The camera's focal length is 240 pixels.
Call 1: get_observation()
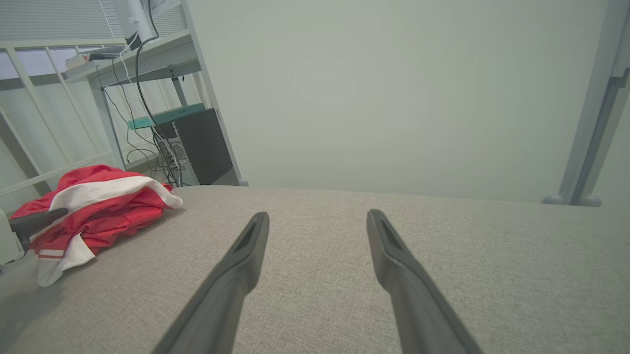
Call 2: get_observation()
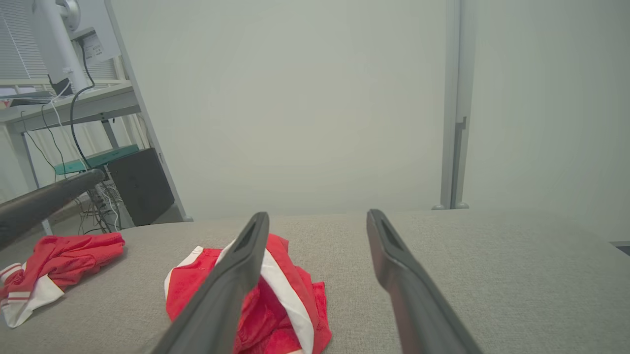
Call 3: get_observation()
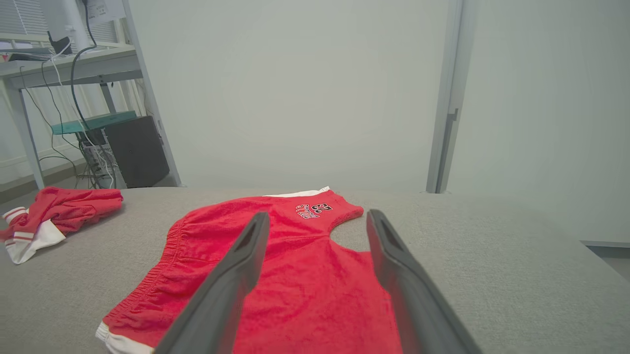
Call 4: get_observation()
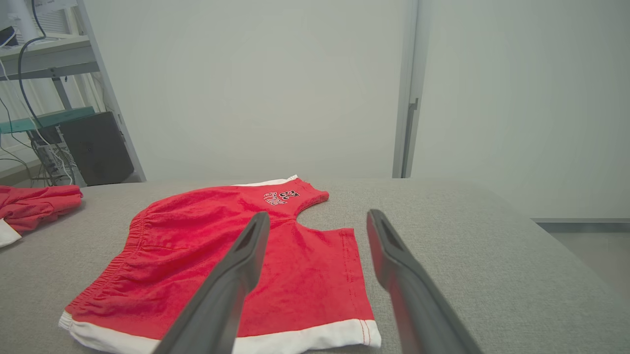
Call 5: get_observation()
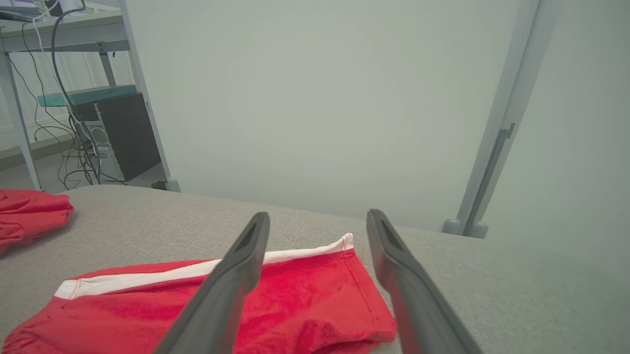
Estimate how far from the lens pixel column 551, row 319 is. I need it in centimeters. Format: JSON {"result_cm": 25}
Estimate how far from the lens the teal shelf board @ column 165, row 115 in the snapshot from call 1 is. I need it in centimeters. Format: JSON {"result_cm": 133}
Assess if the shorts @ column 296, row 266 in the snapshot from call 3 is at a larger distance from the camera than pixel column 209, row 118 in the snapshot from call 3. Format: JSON {"result": false}
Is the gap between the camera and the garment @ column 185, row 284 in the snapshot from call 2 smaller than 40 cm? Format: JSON {"result": true}
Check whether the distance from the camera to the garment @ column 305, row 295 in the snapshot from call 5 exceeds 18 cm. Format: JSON {"result": true}
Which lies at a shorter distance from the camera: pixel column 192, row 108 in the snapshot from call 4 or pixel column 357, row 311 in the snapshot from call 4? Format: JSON {"result": "pixel column 357, row 311 in the snapshot from call 4"}
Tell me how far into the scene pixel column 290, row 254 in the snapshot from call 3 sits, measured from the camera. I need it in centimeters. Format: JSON {"result_cm": 33}
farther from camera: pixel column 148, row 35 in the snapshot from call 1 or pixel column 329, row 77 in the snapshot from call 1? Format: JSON {"result": "pixel column 148, row 35 in the snapshot from call 1"}
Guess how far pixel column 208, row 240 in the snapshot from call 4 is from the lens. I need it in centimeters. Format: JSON {"result_cm": 31}
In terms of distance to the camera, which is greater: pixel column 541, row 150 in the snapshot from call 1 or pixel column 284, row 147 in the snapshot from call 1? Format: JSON {"result": "pixel column 284, row 147 in the snapshot from call 1"}
